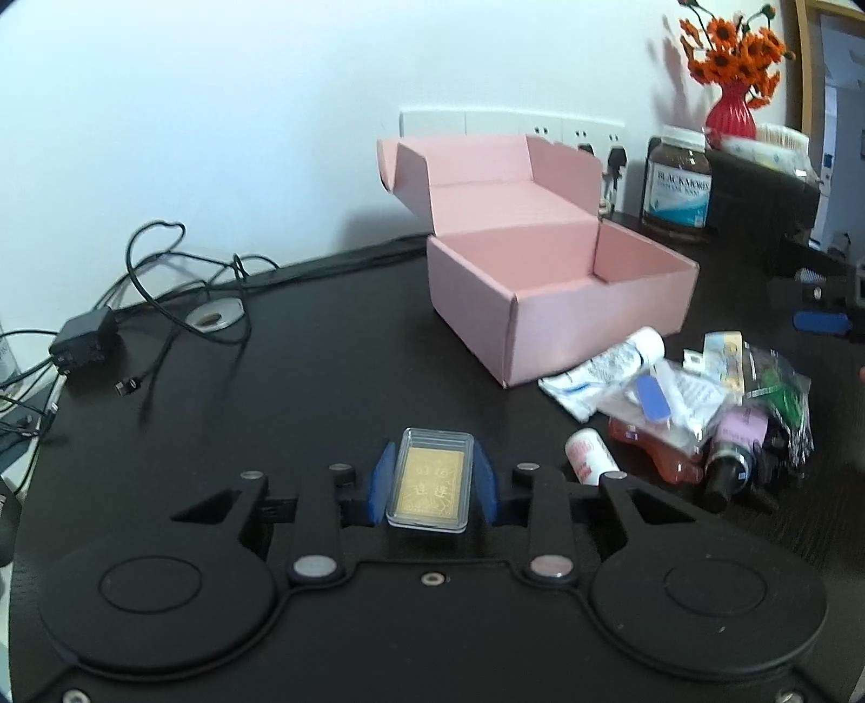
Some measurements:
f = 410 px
From what you can see on screen, is the gold card up or down from the pink cardboard box located at x=514, y=311? Answer: down
With respect to the pink cardboard box located at x=514, y=311, where is the gold card in depth from the camera: closer or farther? Answer: closer
Is the gold card under 0.4 in wide? Answer yes or no. Answer: no
